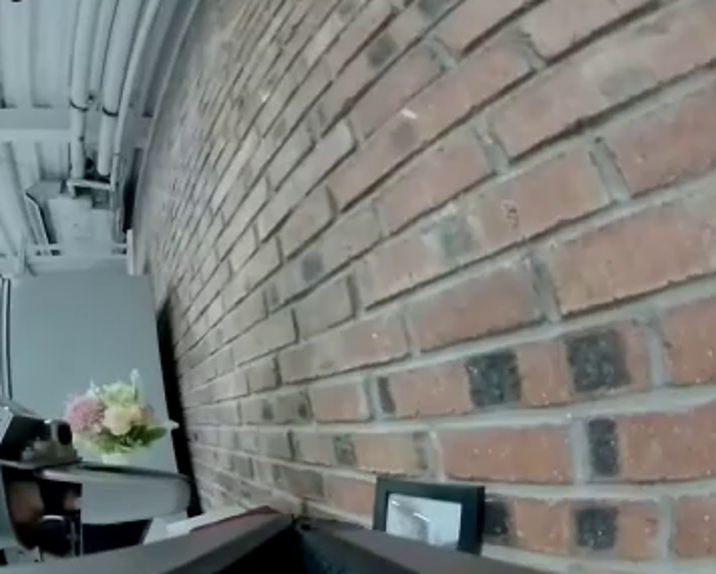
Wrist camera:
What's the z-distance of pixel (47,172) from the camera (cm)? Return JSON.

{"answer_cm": 155.5}

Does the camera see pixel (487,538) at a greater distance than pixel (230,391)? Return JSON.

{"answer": false}

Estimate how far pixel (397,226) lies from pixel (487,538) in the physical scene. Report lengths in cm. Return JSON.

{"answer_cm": 29.7}

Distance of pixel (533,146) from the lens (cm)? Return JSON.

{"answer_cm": 21.8}

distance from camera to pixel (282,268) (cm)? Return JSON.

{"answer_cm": 44.7}

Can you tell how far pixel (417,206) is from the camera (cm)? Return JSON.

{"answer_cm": 28.9}

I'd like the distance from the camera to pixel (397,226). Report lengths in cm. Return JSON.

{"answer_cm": 30.4}

